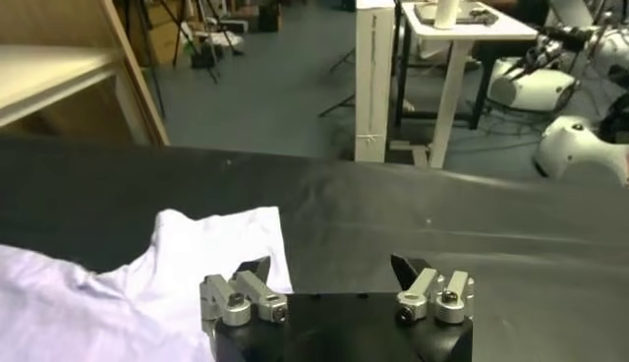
Query: Locate a sleeve and estimate the distance from the camera (cm).
Result: [212, 246], 34.1 centimeters
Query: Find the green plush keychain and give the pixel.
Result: I'd need a view that shows the green plush keychain, and this one doesn't.
